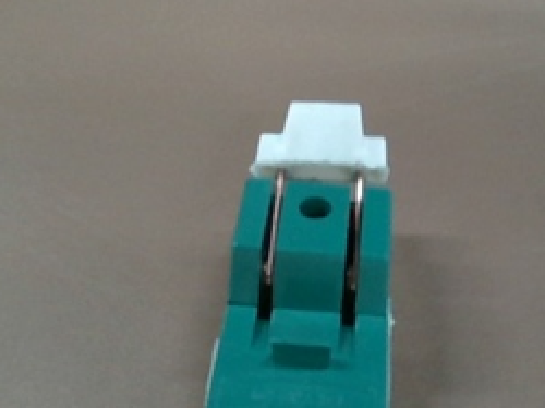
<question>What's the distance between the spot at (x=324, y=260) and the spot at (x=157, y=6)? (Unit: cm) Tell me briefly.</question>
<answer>Somewhere around 23.0 centimeters.</answer>
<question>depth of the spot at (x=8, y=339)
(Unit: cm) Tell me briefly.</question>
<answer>Roughly 22.0 centimeters from the viewpoint.</answer>
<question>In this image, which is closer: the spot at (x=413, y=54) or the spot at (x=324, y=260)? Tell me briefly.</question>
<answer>Going with the spot at (x=324, y=260).</answer>
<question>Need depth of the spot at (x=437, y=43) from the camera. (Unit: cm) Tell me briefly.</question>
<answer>The camera is 34.2 centimeters from the spot at (x=437, y=43).</answer>
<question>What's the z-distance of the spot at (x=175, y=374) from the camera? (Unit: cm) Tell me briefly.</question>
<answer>About 20.9 centimeters from the camera.</answer>
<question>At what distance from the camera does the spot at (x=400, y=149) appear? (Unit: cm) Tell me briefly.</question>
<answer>Around 28.4 centimeters.</answer>
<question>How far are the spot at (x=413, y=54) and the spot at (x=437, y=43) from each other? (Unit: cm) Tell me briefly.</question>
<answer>Somewhere around 1.6 centimeters.</answer>
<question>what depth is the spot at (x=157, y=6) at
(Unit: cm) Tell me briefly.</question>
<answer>Somewhere near 36.9 centimeters.</answer>
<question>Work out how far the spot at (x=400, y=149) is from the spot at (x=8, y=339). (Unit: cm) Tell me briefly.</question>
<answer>Looks like 15.9 centimeters.</answer>
